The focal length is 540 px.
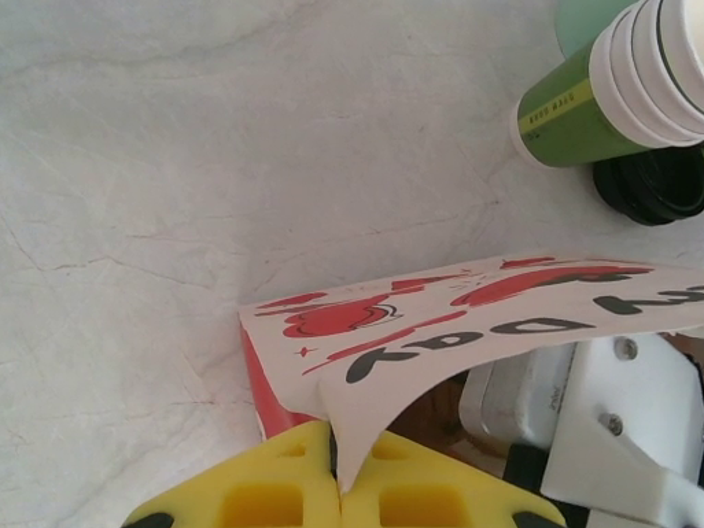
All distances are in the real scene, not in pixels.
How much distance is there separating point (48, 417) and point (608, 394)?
0.277 meters

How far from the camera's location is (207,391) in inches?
12.37

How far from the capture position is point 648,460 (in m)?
0.136

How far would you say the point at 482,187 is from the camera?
1.272 ft

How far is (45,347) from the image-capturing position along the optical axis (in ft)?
0.946

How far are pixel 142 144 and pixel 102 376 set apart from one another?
5.34 inches

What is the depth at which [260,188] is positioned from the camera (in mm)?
335

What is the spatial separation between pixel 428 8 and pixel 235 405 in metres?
0.305

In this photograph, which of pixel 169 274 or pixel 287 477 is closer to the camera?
pixel 287 477

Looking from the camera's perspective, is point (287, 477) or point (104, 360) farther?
point (104, 360)

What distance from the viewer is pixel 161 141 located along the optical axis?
0.318 meters

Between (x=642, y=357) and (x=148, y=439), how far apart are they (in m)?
0.258

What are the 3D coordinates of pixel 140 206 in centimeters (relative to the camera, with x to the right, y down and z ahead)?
(-12.4, -3.4, 31.1)

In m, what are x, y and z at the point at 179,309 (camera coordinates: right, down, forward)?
(-0.101, 0.026, 0.313)

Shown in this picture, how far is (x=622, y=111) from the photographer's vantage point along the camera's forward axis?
0.296 metres

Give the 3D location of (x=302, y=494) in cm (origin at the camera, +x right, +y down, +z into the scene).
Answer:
(-0.6, 3.0, 7.0)

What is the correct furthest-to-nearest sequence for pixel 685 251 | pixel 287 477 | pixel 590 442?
pixel 685 251
pixel 590 442
pixel 287 477

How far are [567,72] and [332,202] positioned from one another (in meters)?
0.167

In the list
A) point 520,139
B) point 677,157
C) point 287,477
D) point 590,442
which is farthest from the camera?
point 677,157

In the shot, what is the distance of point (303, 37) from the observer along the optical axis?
354 mm

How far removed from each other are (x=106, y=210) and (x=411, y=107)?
0.211 m

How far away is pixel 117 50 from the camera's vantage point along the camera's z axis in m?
0.315
